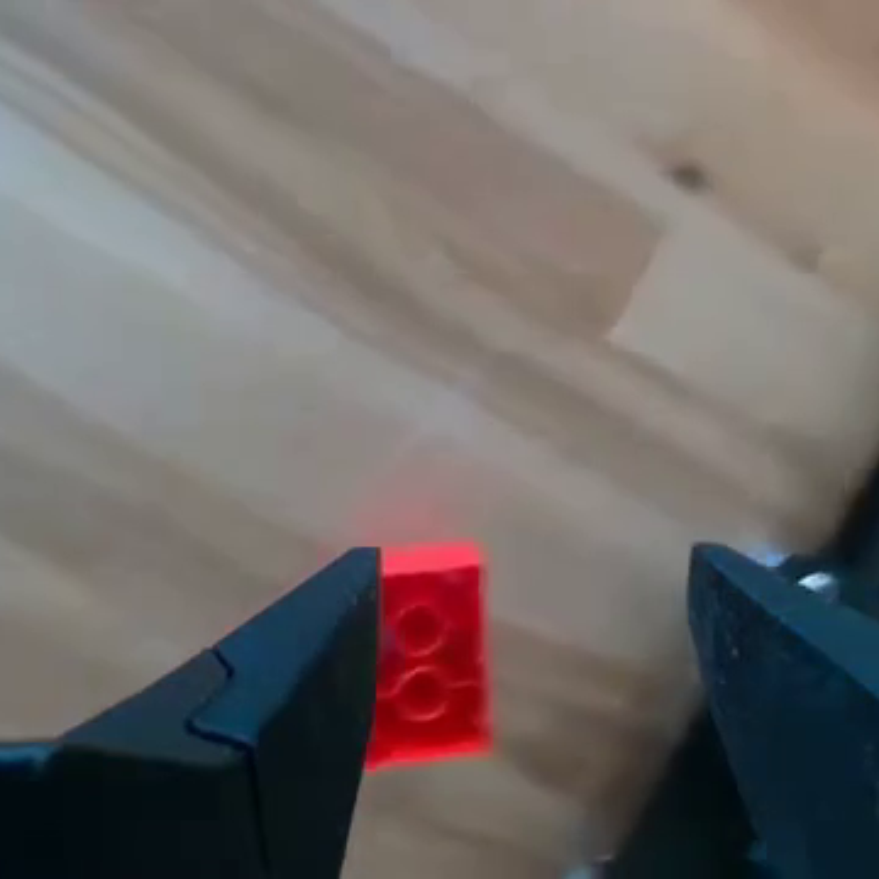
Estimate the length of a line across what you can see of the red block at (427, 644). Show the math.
Actual span ≈ 5.1 cm
Edge pixels: (427, 545), (427, 763)
Span in the image = 763 - 545 = 218 px
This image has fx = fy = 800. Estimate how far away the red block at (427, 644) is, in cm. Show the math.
Depth = focal length · actual span / span in the image = 800 · 5.1 / 218 = 18.7 cm
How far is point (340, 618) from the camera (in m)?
0.082
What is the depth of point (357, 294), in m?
0.201
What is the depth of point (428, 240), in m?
0.203
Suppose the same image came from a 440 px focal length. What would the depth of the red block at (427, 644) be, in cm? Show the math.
Depth = focal length · actual span / span in the image = 440 · 5.1 / 218 = 10.3 cm
